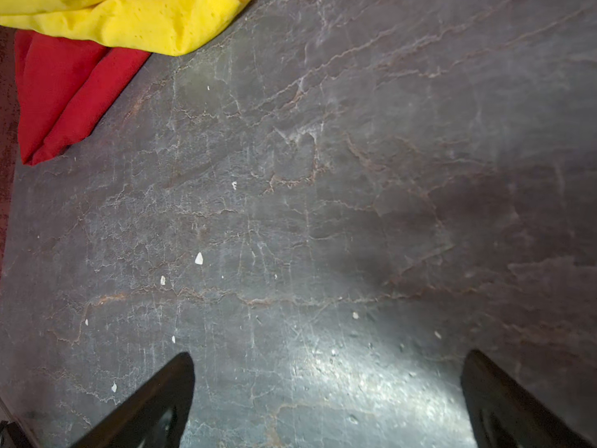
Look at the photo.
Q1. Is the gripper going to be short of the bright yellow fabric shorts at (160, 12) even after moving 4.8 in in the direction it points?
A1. yes

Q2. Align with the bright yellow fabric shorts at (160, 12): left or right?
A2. Left, no doubt.

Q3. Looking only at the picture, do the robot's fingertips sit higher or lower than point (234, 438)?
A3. In the picture, the robot's fingertips appear higher than point (234, 438).

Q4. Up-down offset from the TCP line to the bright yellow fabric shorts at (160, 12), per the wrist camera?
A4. About 4.7 in up.

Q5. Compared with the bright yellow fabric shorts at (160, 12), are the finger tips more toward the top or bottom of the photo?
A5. The finger tips are nearer the bottom of the photo than the bright yellow fabric shorts at (160, 12).

